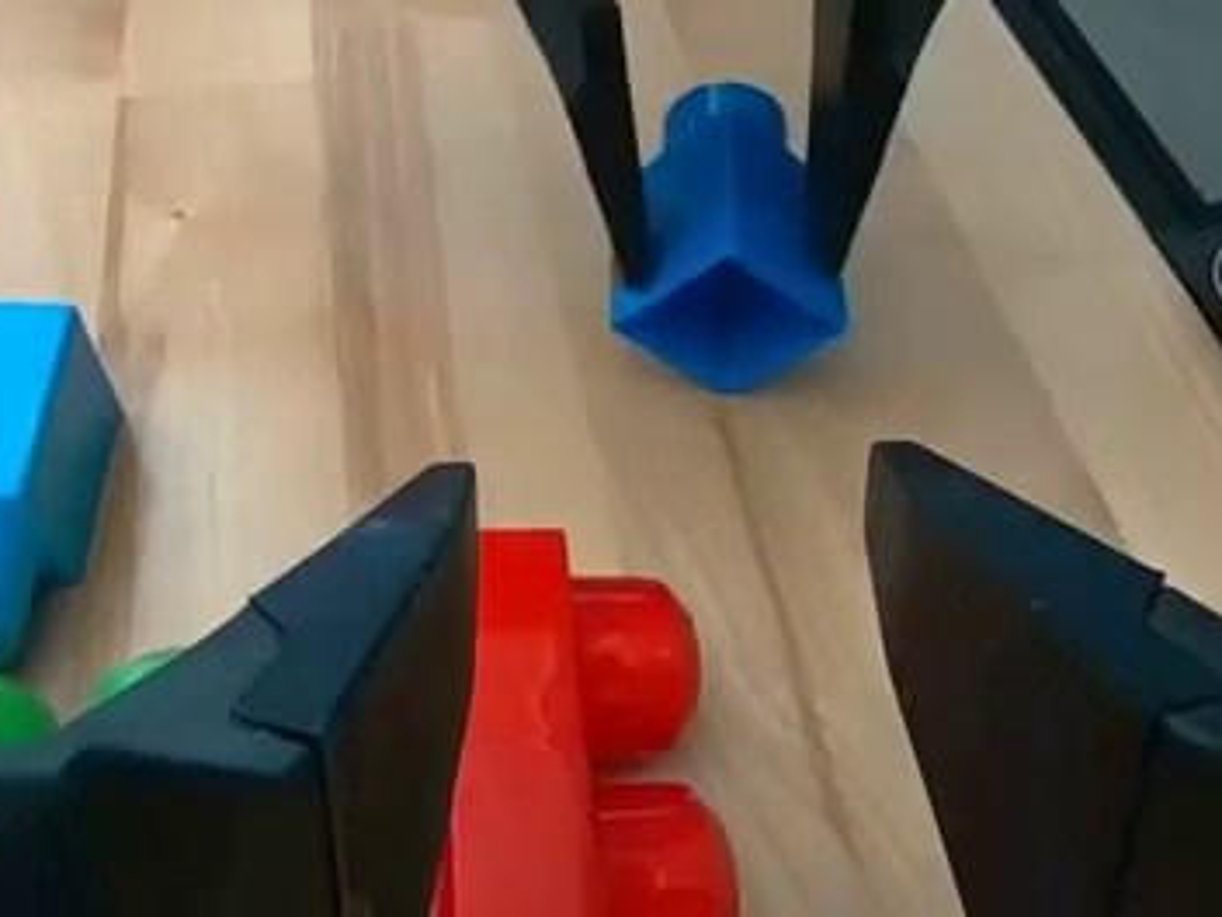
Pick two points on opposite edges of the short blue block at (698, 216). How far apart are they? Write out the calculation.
Physical span ≈ 5.7 cm
Edges: (667, 121), (754, 388)
Span in the image = sqrt((754 - 667)^2 + (388 - 121)^2) = 281 px
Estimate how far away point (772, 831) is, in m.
0.168
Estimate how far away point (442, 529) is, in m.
0.088
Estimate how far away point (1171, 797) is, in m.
0.059
